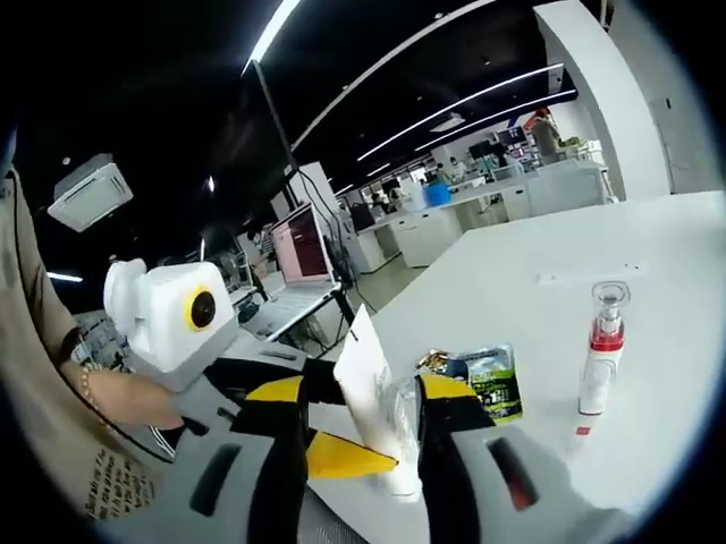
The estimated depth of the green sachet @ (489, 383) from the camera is 28 centimeters.
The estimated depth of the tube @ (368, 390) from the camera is 10 centimeters.
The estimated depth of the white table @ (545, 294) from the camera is 39 centimeters.
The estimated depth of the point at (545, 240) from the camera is 60 centimeters.
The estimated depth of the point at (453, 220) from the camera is 263 centimeters.
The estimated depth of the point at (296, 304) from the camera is 65 centimeters.
